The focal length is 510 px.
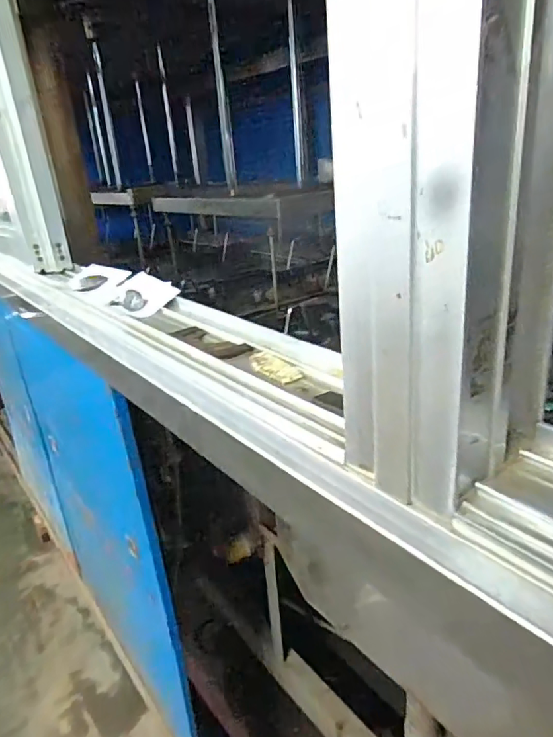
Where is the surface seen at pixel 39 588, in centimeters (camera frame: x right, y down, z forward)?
(-91.9, 85.2, 195.8)

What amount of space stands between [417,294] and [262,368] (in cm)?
23.0

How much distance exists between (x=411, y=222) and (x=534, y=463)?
0.533 ft

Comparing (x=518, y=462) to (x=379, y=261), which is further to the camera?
(x=518, y=462)

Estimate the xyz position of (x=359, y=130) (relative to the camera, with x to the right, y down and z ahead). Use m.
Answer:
(0.039, -0.113, 0.239)

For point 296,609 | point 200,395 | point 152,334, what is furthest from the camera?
point 296,609

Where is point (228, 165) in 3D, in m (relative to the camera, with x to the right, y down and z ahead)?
(-0.127, -0.537, 1.338)

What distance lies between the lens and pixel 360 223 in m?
0.25

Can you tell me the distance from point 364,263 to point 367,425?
0.10 m

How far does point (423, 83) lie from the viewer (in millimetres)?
207

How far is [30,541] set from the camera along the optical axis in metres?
2.21

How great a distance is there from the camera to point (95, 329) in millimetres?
676

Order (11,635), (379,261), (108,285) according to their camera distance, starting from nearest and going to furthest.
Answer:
(379,261) → (108,285) → (11,635)

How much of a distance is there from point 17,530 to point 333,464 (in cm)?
241.6

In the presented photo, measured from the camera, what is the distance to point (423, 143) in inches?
8.46

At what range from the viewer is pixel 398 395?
26.9 cm

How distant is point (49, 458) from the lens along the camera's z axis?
1.40 m

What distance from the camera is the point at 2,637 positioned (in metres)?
1.81

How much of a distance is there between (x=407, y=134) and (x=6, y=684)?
2050 millimetres

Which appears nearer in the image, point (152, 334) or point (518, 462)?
point (518, 462)

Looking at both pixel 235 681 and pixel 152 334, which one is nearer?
pixel 152 334

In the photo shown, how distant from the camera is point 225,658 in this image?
4.487ft

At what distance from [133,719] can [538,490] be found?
1681mm
